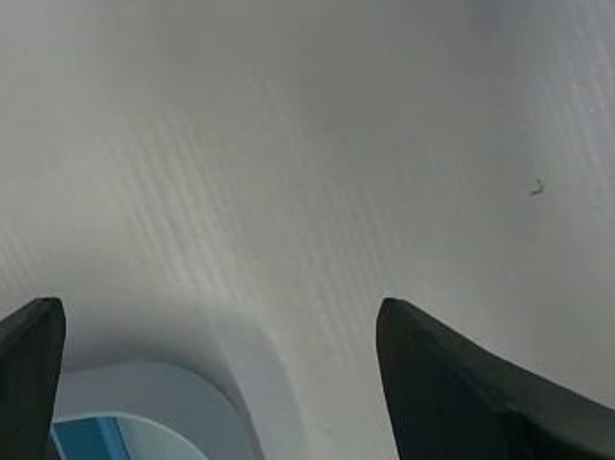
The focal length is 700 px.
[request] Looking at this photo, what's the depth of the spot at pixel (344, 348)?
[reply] 0.252 metres.
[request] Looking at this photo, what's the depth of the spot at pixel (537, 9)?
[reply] 0.209 metres.
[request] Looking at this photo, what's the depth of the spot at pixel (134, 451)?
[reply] 0.279 metres.
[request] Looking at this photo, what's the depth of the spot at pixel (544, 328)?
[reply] 0.240 metres.
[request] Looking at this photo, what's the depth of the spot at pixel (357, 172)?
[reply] 0.231 metres.
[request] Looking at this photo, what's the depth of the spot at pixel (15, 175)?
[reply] 0.246 metres.
